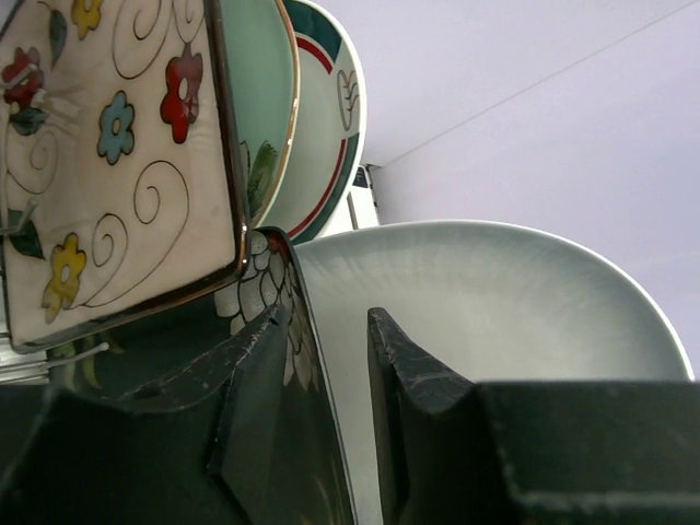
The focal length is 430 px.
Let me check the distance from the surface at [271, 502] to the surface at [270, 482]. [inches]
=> Somewhere around 0.4 in.
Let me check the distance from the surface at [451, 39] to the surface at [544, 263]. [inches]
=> Somewhere around 12.3 in.
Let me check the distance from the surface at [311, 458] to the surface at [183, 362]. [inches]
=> Somewhere around 3.7 in.
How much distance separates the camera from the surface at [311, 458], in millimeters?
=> Roughly 193 mm from the viewpoint.
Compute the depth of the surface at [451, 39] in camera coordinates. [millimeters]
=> Looks like 425 mm.
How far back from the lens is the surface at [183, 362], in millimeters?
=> About 237 mm.
